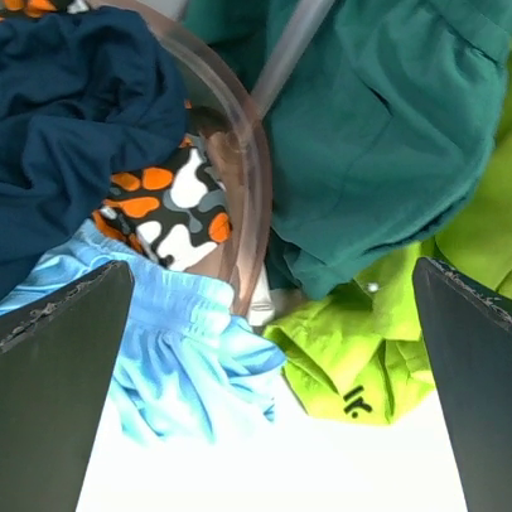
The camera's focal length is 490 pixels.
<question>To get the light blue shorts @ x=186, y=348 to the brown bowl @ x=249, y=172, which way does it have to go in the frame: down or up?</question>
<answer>up</answer>
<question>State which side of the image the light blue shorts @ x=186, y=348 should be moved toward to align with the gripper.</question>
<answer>right</answer>
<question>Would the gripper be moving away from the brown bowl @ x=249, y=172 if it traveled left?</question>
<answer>nope</answer>
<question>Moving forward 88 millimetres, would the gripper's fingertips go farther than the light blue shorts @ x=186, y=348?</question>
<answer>yep</answer>
